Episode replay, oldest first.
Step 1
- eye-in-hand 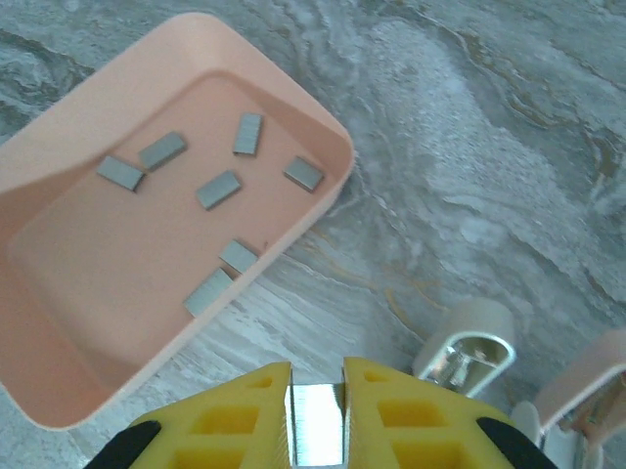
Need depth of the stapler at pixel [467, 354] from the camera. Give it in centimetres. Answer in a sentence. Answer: From the lens, the stapler at pixel [467, 354] is about 13.0 centimeters away.
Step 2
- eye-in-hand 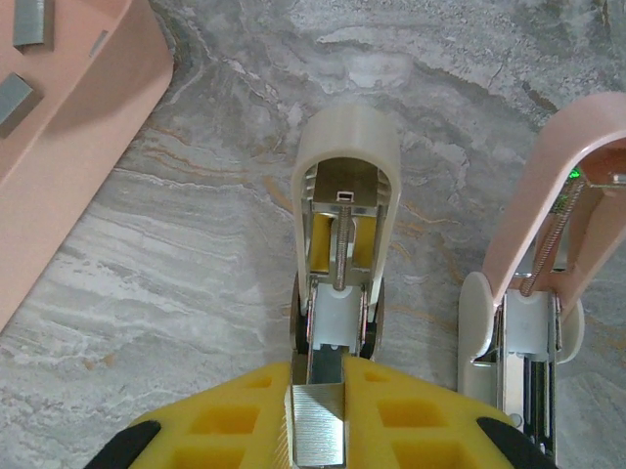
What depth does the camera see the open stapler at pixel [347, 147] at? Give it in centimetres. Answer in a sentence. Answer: The open stapler at pixel [347, 147] is at a depth of 7.0 centimeters.
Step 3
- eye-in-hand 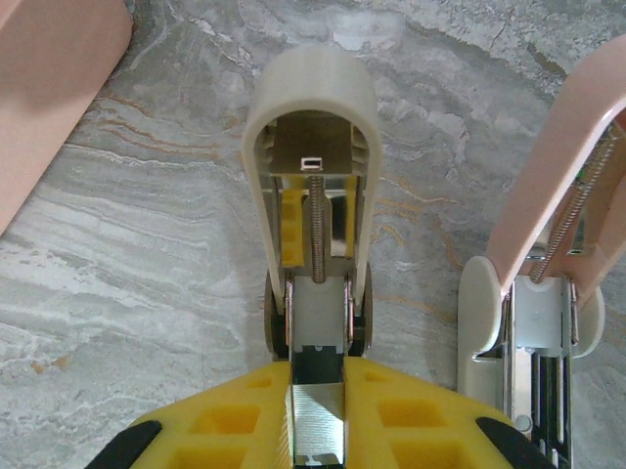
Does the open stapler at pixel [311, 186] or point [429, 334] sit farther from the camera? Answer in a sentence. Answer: Of the open stapler at pixel [311, 186] and point [429, 334], the one farther from the camera is point [429, 334].
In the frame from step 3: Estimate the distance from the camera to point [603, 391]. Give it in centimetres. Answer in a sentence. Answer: The image puts point [603, 391] at a depth of 11.3 centimeters.
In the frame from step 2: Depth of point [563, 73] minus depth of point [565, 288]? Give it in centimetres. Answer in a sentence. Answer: Seen from the camera, point [563, 73] lies further off than point [565, 288] by about 3.8 centimeters.
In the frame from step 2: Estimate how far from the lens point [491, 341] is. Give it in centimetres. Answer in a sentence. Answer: From where the picture was taken, point [491, 341] is about 11.2 centimeters away.
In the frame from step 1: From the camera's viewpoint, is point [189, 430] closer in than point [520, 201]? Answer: Yes
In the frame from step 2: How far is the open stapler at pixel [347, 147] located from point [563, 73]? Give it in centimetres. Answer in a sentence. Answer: The 3D distance between the open stapler at pixel [347, 147] and point [563, 73] comes to 12.4 centimeters.
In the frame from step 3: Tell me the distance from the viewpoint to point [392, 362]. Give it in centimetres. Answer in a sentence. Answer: The distance between the lens and point [392, 362] is 11.6 centimeters.
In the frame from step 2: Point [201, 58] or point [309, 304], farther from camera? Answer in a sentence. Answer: Comparing point [309, 304] and point [201, 58], the more distant object is point [201, 58].
